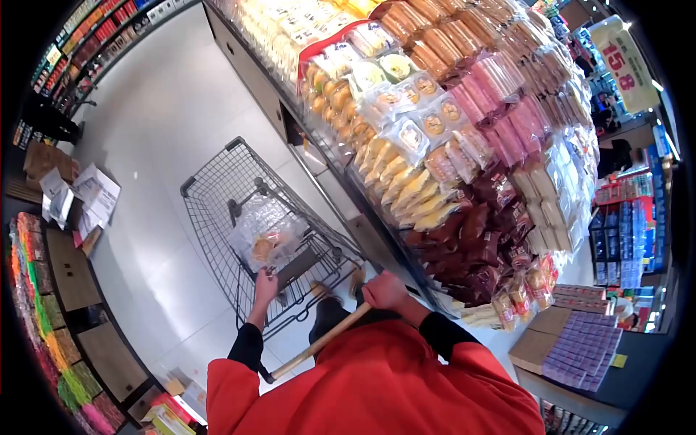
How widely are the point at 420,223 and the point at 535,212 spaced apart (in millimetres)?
344

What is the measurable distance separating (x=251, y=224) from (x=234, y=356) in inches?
29.01

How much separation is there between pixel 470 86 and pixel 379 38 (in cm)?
27.5

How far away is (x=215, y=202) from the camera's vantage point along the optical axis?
1002 millimetres

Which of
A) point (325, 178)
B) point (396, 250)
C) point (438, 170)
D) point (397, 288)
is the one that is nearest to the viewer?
point (438, 170)

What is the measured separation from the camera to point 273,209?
106.5 cm

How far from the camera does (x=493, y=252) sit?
48.4 centimetres

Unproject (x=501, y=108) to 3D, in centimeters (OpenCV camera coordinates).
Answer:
(38.6, -27.0, 40.7)

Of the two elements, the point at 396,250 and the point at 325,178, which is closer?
the point at 396,250

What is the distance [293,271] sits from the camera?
802 millimetres

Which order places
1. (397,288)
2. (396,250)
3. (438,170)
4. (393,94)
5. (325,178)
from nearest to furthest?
(393,94)
(438,170)
(397,288)
(396,250)
(325,178)

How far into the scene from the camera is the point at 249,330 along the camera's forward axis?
478mm

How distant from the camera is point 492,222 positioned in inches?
20.37

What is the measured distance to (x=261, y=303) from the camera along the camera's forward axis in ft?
1.821

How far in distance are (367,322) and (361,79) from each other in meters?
0.644

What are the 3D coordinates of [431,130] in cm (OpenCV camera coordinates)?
(20.3, -20.6, 48.1)

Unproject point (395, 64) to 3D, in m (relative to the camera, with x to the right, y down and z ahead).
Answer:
(0.134, -0.419, 0.502)

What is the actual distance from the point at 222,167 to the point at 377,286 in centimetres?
85.1

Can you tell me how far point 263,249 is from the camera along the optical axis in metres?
0.959

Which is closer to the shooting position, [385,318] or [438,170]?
[438,170]

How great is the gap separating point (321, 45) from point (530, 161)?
0.650m

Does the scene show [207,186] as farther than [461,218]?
Yes

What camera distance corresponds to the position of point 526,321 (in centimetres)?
51.7
